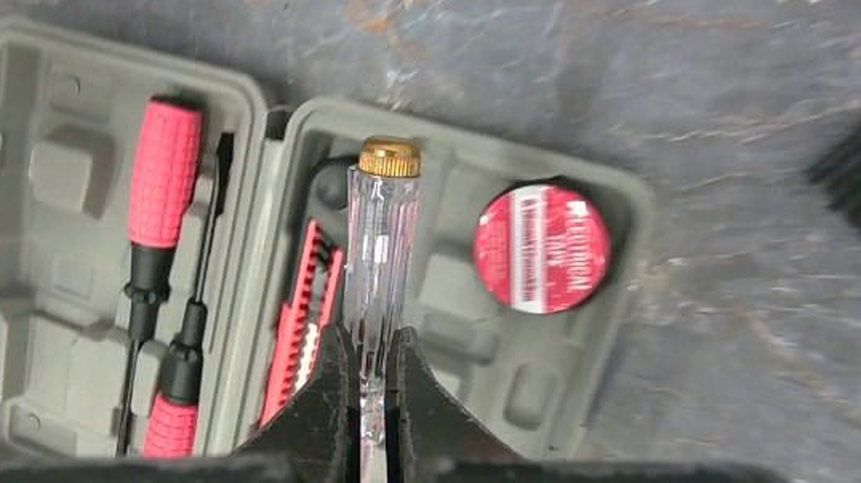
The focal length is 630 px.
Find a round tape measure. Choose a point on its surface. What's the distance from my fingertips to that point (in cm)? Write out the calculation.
Where the fingertips would meet: at (375, 342), depth ≈ 14.9 cm
Round tape measure: at (543, 248), depth ≈ 20.0 cm
Forward = object depth - fingertip depth = 20.0 - 14.9 = 5.1 cm
Right of the fingertips ≈ 5.3 cm
Down from the fingertips ≈ -2.4 cm
Total distance = sqrt(forward^2 + right^2 + down^2) = sqrt(5.1^2 + 5.3^2 + (-2.4)^2) = 7.7 cm
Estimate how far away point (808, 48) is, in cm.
18.8
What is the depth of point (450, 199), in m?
0.211
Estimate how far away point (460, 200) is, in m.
0.210
